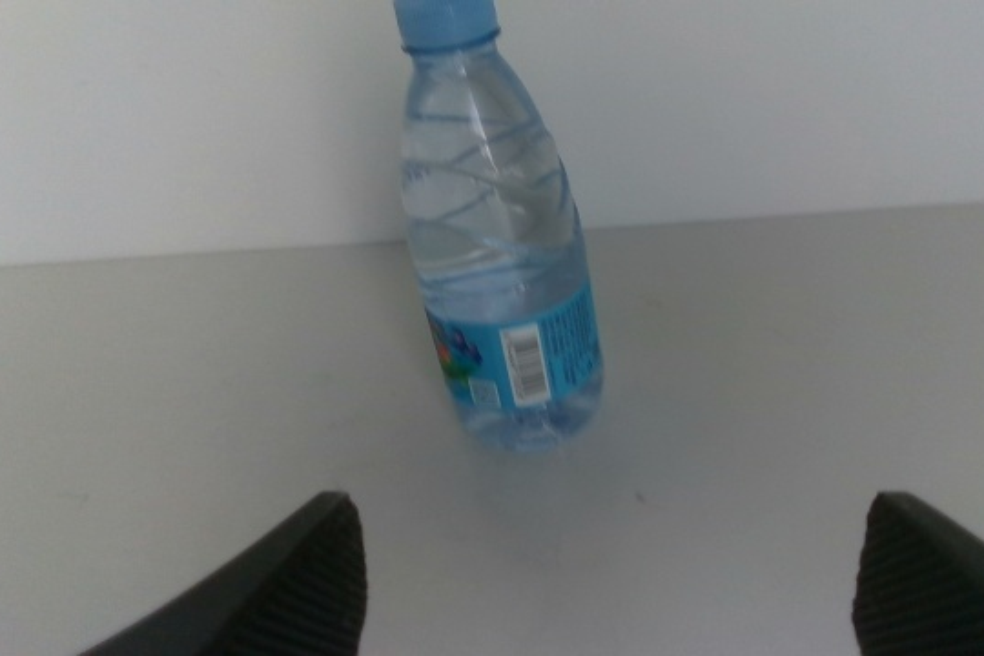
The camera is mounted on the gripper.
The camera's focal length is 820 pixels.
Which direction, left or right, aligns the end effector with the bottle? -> left
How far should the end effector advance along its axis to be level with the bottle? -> 199 mm
